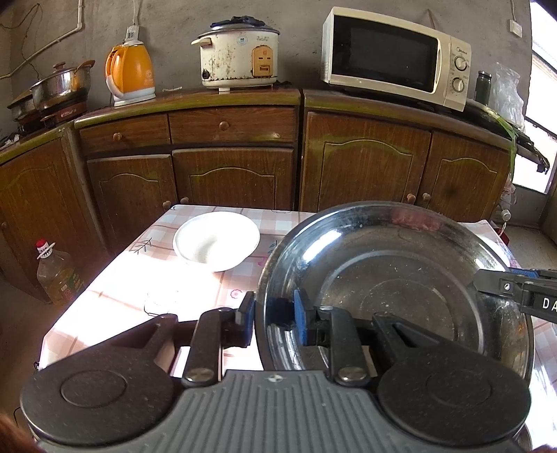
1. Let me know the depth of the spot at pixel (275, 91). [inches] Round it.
25
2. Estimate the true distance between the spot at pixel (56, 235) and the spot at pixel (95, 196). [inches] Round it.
9
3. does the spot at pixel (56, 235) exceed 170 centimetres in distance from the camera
no
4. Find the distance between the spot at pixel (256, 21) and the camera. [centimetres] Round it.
62
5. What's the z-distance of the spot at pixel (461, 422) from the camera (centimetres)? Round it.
3
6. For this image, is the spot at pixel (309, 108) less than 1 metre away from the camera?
yes
